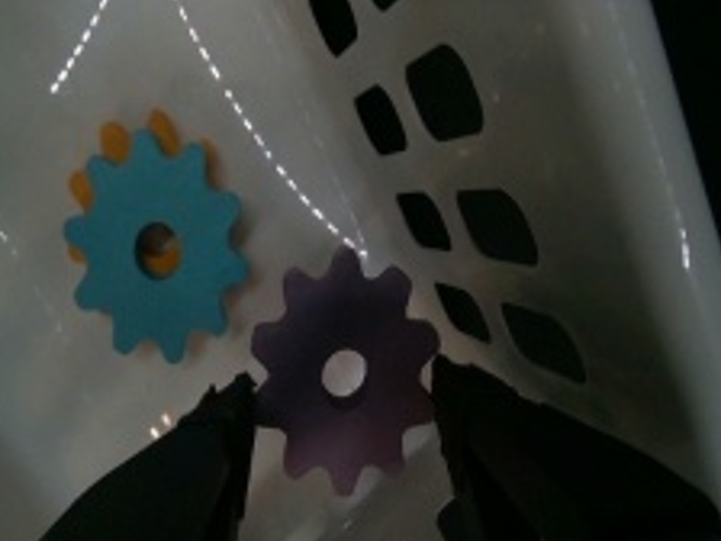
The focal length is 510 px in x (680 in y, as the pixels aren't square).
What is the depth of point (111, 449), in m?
0.19
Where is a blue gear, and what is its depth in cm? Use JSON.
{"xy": [136, 191], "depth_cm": 17.0}
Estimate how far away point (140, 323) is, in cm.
17.8
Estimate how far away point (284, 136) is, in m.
0.18
